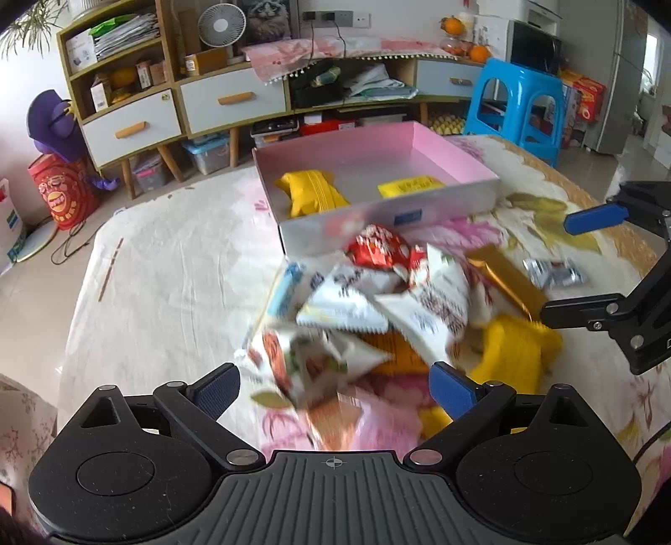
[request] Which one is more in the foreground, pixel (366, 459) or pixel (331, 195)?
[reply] Pixel (366, 459).
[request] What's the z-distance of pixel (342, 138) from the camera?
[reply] About 0.412 meters.
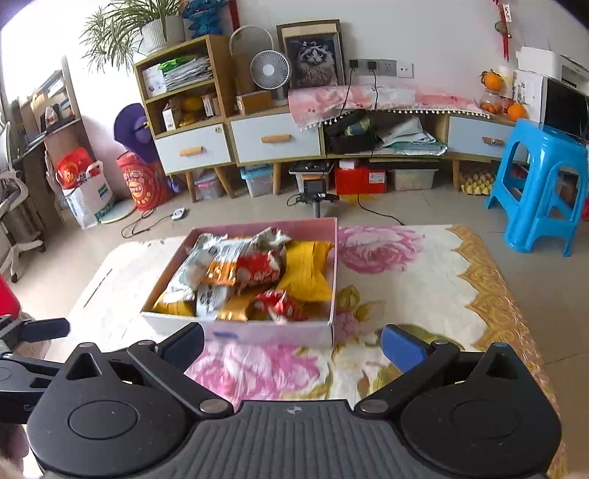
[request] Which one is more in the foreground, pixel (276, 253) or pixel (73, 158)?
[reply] Pixel (276, 253).
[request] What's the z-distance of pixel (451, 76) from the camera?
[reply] About 0.955 meters.
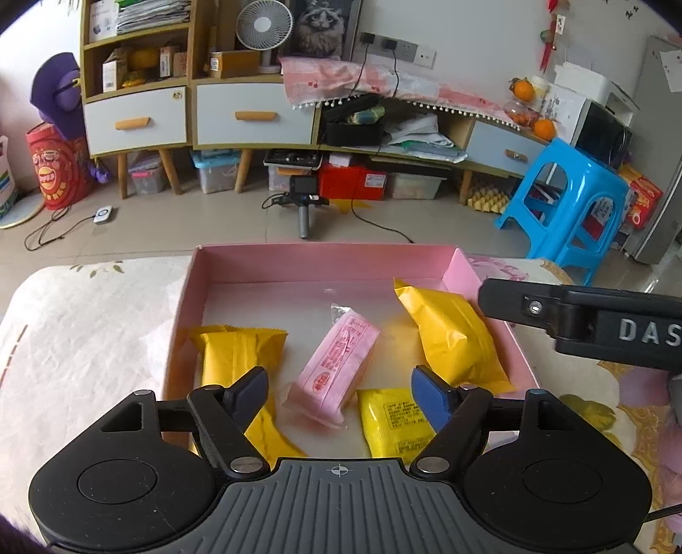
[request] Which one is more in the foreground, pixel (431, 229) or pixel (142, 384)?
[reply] Pixel (142, 384).
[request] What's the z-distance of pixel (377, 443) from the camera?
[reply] About 0.184 meters.
